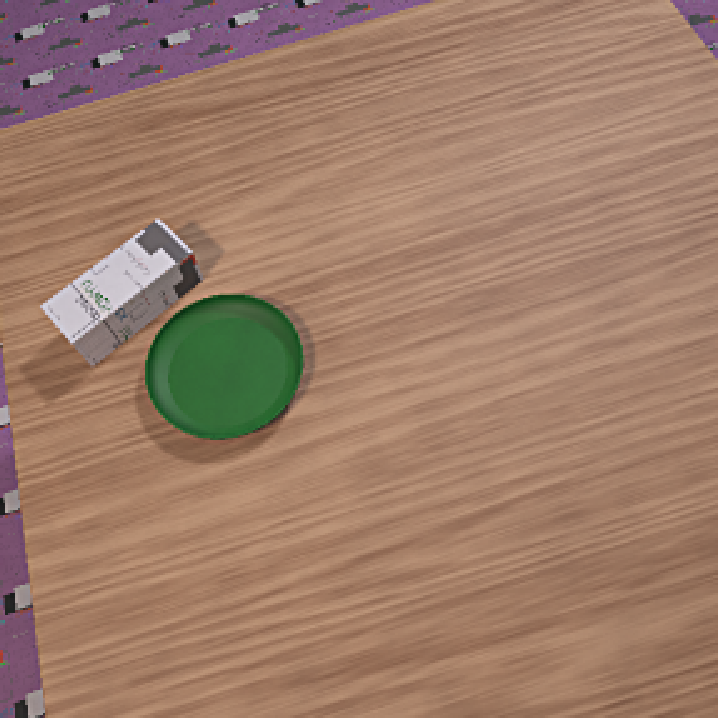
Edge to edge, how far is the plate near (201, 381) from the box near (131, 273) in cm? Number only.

2.6

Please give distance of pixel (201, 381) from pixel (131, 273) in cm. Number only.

13.9

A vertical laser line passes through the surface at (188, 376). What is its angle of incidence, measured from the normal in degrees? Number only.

0

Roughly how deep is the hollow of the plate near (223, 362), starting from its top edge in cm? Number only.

1.9

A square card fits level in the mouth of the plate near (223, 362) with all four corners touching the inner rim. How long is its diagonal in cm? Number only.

16.8

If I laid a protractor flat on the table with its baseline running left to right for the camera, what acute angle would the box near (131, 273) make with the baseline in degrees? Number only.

43

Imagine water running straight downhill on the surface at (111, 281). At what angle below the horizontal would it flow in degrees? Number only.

0

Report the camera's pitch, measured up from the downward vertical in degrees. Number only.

27

